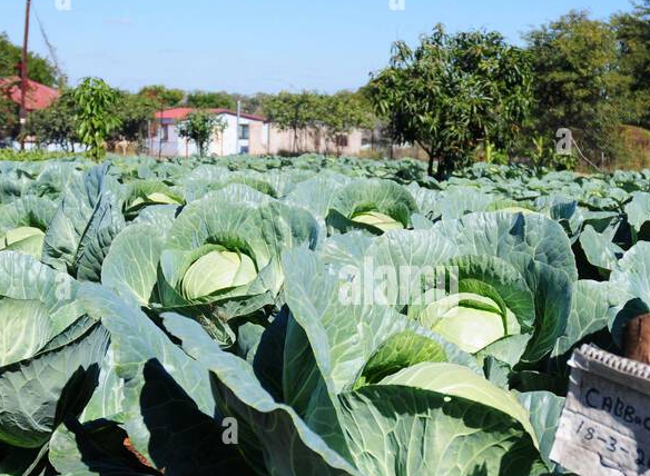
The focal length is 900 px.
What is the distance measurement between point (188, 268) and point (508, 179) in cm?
1669

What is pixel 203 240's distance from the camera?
163 inches

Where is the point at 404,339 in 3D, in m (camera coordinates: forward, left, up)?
(2.51, -0.23, -0.29)

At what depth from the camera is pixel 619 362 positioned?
189 centimetres

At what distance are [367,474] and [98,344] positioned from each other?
1.41 meters

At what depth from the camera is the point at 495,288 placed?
11.3ft

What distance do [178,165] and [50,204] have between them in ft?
43.9

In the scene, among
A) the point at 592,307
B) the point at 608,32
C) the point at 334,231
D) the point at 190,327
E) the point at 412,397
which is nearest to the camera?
the point at 412,397

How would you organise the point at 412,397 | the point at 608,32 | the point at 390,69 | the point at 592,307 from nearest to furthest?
the point at 412,397
the point at 592,307
the point at 390,69
the point at 608,32

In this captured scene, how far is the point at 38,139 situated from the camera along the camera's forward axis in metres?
64.9

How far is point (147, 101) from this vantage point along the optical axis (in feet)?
242

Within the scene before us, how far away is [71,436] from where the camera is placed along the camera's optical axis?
3.09 metres

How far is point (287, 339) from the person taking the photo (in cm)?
241

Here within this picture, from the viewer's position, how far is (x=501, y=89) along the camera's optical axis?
2230 centimetres

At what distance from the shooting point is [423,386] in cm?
223

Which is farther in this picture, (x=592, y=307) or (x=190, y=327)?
(x=592, y=307)

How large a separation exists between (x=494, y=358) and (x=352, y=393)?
0.87 metres

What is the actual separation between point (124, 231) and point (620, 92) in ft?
165

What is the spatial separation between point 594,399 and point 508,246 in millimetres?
1641

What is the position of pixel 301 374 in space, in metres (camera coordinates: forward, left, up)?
(2.35, 0.06, -0.36)

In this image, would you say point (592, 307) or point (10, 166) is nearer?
point (592, 307)

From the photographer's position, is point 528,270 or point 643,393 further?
point 528,270

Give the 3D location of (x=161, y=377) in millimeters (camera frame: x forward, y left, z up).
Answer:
(2777, 498, -432)
